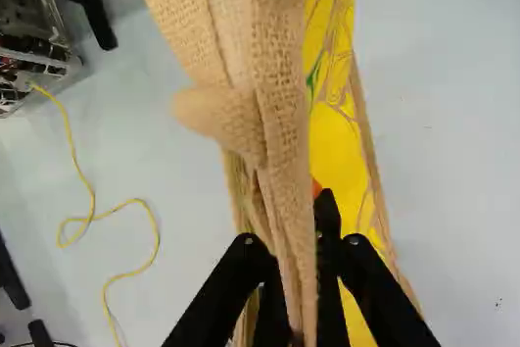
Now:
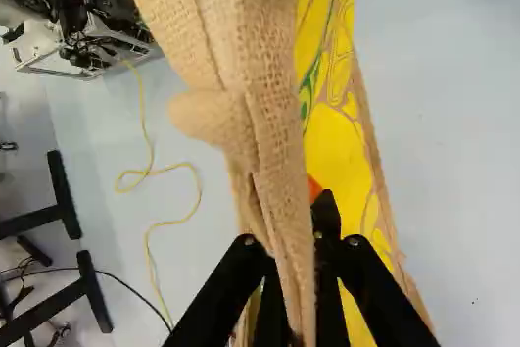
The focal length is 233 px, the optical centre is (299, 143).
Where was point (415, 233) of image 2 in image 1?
[419, 237]
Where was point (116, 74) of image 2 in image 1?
[36, 106]
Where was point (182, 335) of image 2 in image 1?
on the gripper
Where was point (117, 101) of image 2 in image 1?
[43, 137]
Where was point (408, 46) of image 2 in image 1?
[374, 21]
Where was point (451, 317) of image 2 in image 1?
[476, 325]
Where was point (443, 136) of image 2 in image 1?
[431, 119]
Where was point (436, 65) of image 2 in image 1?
[409, 38]
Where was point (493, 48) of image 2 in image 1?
[469, 10]
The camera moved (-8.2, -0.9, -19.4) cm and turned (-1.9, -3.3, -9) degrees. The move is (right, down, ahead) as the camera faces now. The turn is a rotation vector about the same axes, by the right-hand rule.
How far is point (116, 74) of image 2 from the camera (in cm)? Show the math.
Match in image 1: (36, 106)
Lens distortion: too large to triangulate
Depth by eye ≈ 133.9 cm
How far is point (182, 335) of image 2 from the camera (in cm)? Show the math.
Match in image 1: it moves with the camera, so can't triangulate
Depth by eye ≈ 8.3 cm
